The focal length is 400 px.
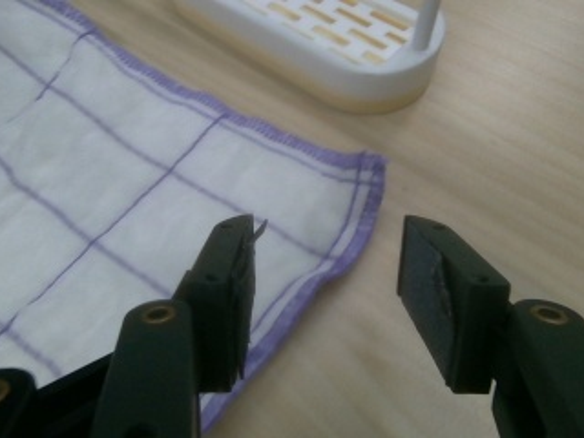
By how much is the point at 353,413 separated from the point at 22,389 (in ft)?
0.34

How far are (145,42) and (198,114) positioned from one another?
67mm

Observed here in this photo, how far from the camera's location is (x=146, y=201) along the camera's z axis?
0.17m

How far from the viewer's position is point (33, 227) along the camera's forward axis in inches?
6.69

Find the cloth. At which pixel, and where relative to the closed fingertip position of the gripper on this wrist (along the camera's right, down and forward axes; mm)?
[88, 183], offset (-101, -23, 67)

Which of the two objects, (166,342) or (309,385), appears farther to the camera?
(309,385)

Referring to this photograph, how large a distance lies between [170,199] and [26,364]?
3.18 inches

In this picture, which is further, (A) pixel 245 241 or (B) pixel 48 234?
(B) pixel 48 234

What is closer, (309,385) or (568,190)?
(309,385)

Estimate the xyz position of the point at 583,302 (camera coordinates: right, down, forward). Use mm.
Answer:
(105, 30, 143)

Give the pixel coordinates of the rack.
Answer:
(344, 55)

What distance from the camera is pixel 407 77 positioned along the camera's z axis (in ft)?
0.56

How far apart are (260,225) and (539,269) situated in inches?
4.28

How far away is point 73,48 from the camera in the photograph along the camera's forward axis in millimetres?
224

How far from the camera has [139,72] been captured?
0.21m

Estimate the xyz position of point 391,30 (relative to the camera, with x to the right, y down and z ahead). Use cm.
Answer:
(5.0, -9.5, 19.8)

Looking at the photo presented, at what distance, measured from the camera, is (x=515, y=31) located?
0.21 metres

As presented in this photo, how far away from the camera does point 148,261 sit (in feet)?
0.52

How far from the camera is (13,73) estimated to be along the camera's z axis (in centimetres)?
21.7
